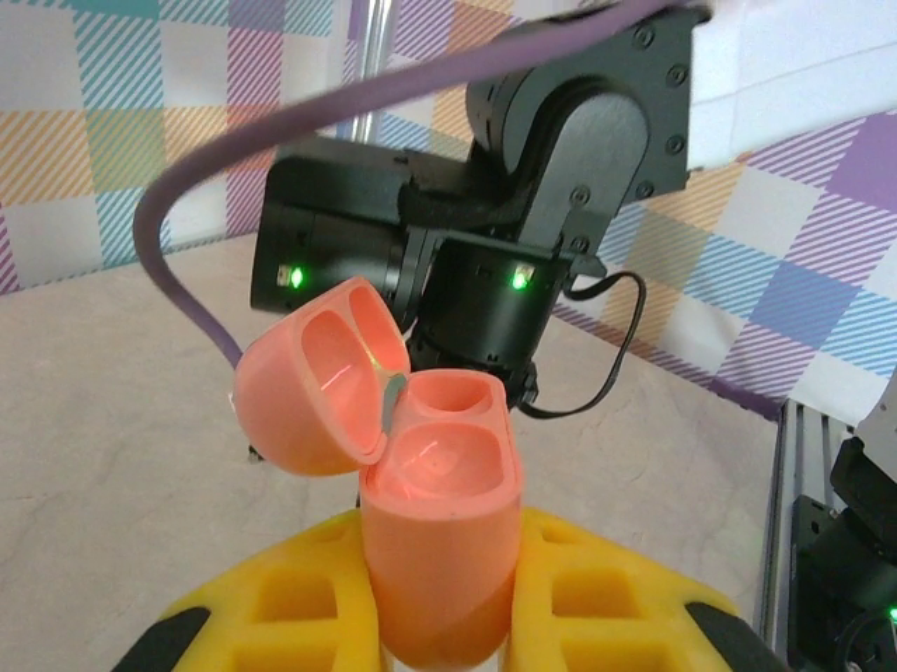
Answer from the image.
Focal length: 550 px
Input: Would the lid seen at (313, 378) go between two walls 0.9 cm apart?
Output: No
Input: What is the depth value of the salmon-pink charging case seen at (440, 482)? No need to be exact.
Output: About 7 cm
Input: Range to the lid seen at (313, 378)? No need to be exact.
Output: About 7 cm
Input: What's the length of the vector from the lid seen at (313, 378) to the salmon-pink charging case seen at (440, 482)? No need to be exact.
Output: About 2 cm
